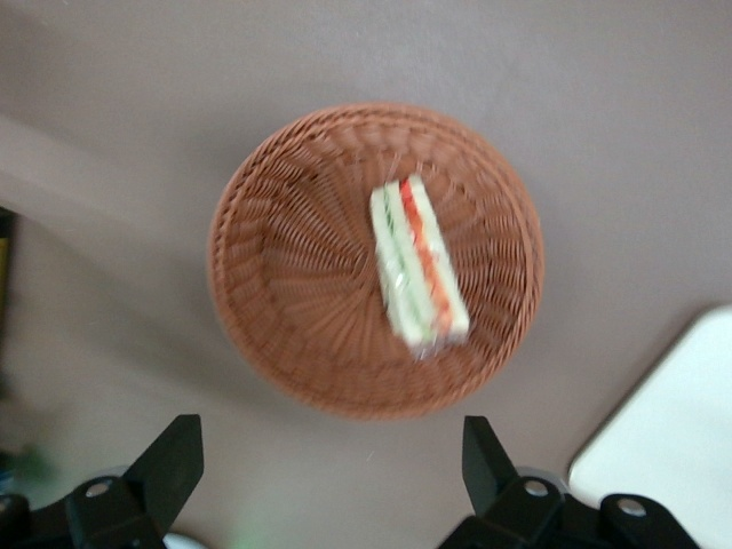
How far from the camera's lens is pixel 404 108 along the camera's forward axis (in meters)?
0.340

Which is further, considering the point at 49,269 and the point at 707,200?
the point at 49,269

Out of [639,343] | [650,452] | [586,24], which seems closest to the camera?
[586,24]

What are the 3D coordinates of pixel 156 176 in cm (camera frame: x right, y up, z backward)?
(-20.4, 9.9, -42.3)

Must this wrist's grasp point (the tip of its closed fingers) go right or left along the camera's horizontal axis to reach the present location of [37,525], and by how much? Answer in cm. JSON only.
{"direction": "left", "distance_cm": 6.2}

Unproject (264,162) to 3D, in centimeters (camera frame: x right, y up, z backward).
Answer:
(-8.5, 9.6, -36.1)

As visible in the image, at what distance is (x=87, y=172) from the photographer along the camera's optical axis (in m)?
0.425

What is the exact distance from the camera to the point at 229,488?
22.02 inches

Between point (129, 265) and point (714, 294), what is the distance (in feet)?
1.929

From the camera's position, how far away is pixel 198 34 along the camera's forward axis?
37.7 centimetres

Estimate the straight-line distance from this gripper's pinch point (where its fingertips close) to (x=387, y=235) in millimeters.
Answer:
223

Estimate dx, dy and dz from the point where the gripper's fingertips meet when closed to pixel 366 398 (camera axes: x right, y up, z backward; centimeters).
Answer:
(1.0, -6.7, -28.3)

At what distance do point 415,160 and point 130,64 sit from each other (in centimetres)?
26.5

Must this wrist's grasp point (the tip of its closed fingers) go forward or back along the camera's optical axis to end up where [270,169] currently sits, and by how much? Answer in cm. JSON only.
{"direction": "forward", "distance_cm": 21.1}

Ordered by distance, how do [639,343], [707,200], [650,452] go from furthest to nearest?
[650,452], [639,343], [707,200]

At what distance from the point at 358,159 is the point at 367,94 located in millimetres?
56

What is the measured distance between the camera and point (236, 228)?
39.4cm

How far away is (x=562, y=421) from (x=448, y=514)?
18.7cm

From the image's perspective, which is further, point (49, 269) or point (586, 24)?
point (49, 269)

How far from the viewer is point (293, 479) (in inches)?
21.58

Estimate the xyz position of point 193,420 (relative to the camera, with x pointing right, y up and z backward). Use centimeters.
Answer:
(-5.9, -4.7, -14.9)

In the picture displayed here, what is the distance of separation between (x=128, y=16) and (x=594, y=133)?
0.414 metres

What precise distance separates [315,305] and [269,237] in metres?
0.082

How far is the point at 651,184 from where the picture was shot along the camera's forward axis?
1.312 feet

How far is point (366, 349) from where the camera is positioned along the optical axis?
0.460 metres

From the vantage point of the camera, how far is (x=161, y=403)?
1.699 ft

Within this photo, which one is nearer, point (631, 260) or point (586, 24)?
point (586, 24)
